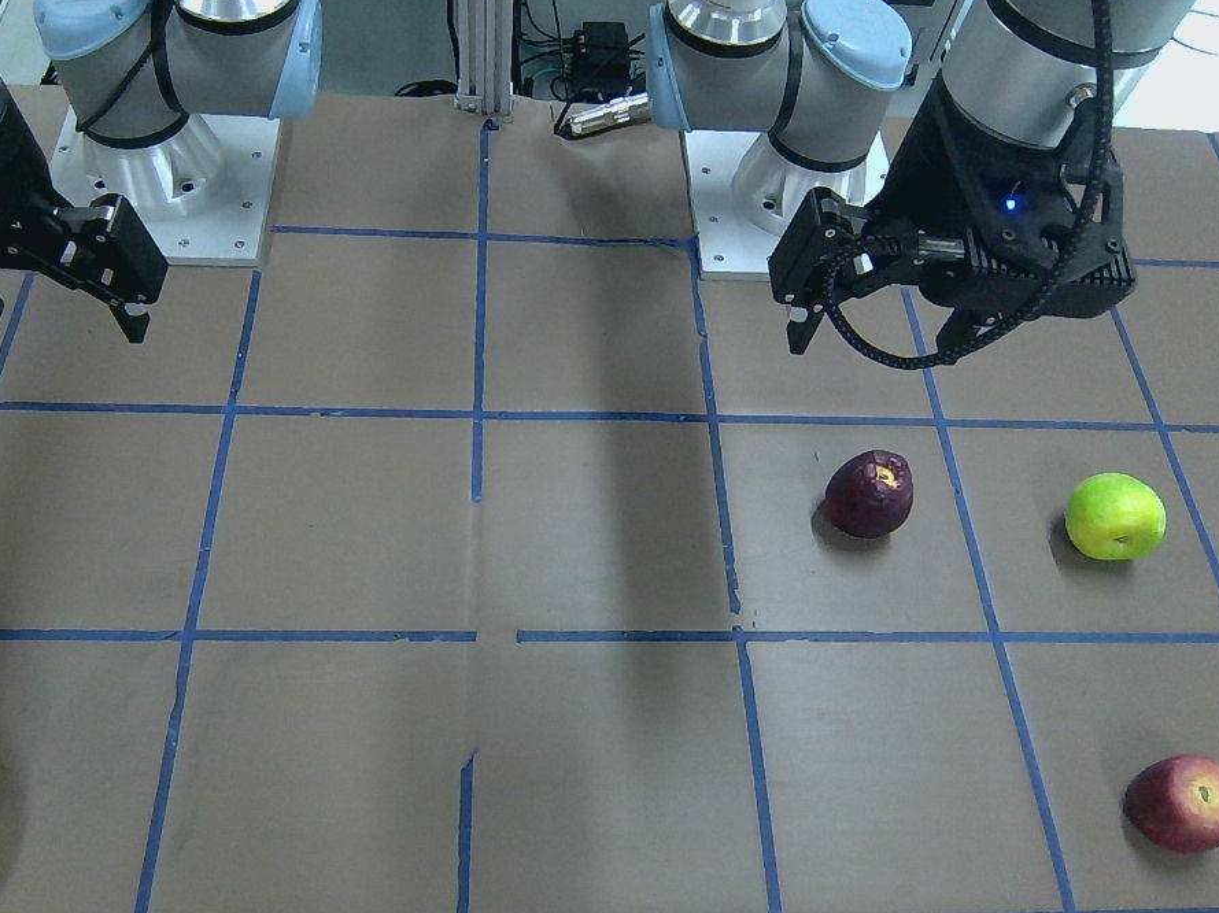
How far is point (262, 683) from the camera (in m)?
0.83
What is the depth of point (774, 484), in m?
0.94
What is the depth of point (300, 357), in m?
1.00
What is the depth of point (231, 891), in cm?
74.2
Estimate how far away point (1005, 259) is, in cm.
39.0
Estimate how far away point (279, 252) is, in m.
1.07
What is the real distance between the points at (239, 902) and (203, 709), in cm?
15.9
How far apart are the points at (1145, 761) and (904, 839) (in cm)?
23.1
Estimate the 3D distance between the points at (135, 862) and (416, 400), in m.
0.48
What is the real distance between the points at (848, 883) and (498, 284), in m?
0.68
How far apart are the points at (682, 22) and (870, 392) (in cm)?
41.4
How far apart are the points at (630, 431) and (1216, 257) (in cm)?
75.9
